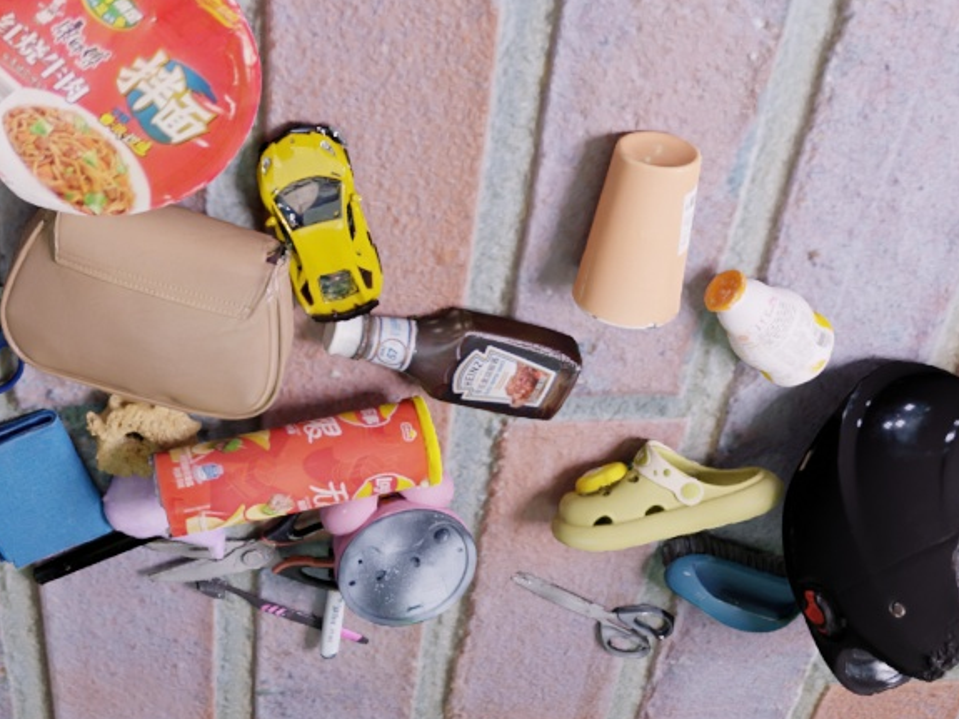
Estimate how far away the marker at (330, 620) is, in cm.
136.9
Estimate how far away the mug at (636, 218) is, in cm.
108.3
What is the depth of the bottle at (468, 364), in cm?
117.0
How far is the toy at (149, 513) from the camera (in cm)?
126.1
